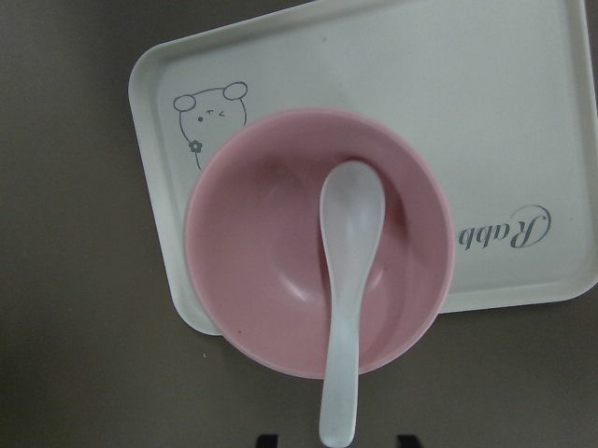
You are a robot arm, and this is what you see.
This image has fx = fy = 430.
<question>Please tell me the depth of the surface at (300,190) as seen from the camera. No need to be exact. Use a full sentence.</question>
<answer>The z-distance from the camera to the surface at (300,190) is 259 mm.</answer>
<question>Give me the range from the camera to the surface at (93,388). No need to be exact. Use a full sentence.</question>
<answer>Looking through the camera, the surface at (93,388) is about 381 mm away.</answer>
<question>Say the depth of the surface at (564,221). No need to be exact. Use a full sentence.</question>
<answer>The estimated depth of the surface at (564,221) from the camera is 282 mm.</answer>
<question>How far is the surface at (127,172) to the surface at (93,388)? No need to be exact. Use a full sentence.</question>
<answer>The surface at (93,388) lies at a distance from the surface at (127,172) of about 196 mm.</answer>
